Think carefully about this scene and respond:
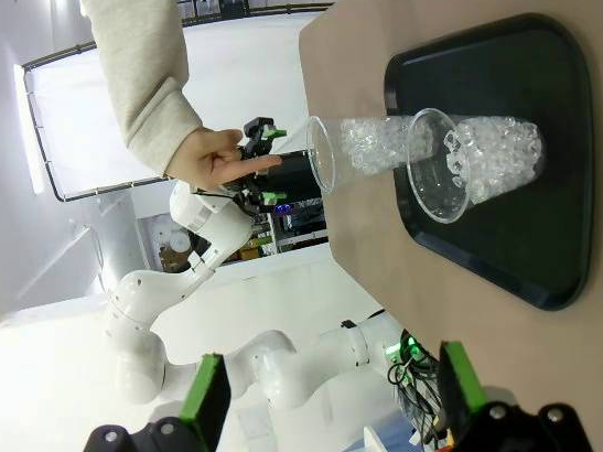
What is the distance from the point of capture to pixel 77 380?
1260 mm

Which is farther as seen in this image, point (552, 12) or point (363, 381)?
point (363, 381)

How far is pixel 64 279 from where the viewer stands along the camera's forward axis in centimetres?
291.0

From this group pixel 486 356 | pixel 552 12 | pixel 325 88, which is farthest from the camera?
pixel 325 88

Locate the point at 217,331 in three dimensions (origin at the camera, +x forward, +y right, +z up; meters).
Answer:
(1.347, -0.291, -0.366)

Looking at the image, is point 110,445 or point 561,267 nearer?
point 110,445

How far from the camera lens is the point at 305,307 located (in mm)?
1388

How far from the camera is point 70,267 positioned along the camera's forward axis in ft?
9.951

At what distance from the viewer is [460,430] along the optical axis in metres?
0.099

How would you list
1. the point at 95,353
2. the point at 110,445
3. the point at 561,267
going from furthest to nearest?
1. the point at 95,353
2. the point at 561,267
3. the point at 110,445

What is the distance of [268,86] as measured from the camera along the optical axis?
2179 mm

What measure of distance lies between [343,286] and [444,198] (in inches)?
42.72

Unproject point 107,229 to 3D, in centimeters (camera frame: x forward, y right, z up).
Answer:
(383.8, -200.6, -3.2)

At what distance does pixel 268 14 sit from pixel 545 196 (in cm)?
208.1

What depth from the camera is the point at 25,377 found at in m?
1.222

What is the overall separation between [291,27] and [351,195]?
156.0 centimetres

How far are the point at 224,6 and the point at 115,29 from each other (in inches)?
187.97

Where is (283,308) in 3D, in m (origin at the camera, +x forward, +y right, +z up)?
(1.375, -0.061, -0.285)

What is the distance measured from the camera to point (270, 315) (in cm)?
137.2

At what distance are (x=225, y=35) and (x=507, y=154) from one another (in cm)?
206.6

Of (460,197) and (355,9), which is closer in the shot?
(460,197)

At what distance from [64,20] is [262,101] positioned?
277.2cm

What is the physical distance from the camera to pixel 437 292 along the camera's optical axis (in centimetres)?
65.1
